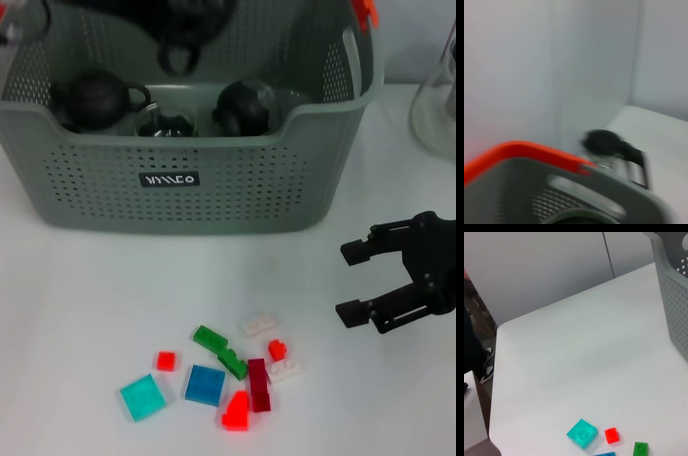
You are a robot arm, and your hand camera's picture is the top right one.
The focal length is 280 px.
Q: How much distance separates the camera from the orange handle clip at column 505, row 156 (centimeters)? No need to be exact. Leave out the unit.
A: 41
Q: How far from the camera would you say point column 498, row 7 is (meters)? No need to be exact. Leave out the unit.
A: 0.37
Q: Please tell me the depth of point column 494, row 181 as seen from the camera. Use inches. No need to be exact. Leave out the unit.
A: 16
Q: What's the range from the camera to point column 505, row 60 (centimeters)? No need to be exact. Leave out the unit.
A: 41
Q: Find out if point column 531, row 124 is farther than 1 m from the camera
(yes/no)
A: No
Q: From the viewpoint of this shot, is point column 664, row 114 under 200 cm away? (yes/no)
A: Yes
